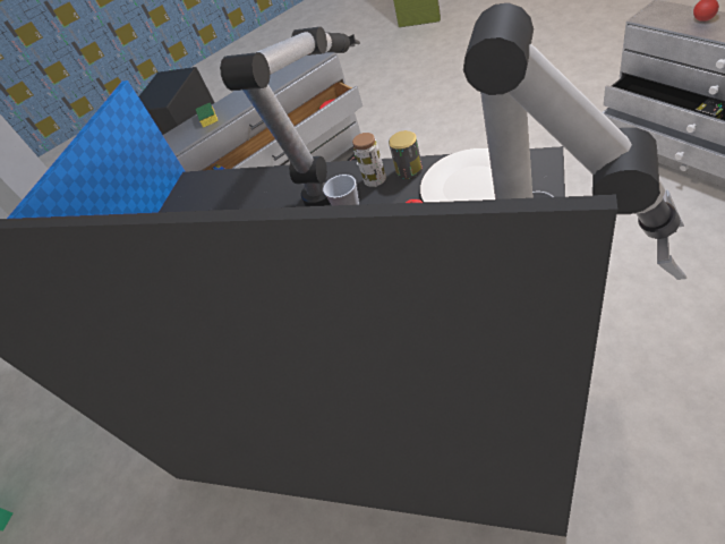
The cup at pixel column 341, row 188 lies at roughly 1.4 metres from the camera.
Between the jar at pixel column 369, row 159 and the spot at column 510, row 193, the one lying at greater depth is the jar at pixel column 369, row 159.
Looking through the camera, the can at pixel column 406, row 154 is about 1.4 metres away.
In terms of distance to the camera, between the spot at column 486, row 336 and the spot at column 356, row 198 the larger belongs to the spot at column 356, row 198.
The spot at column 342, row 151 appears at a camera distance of 2.5 metres.
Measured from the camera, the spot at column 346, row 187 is 1.4 metres away.
